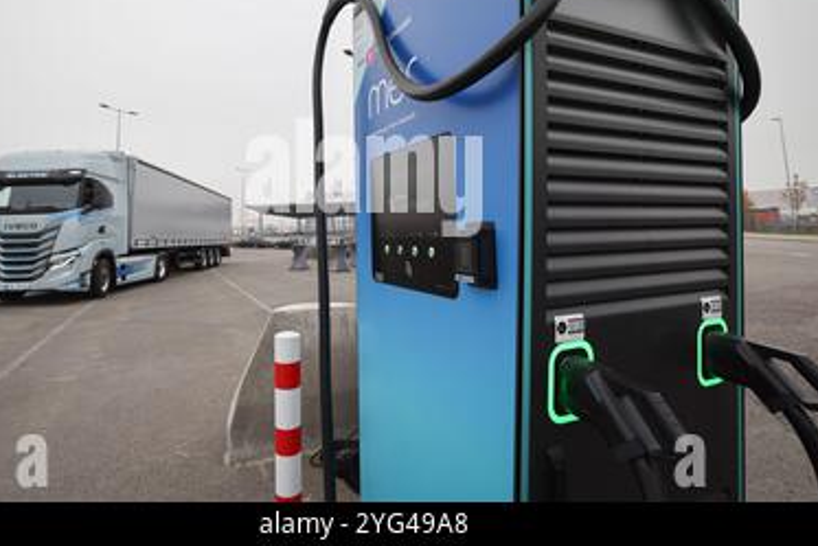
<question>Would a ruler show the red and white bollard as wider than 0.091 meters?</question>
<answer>Yes</answer>
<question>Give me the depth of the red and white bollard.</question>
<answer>2.74 meters</answer>
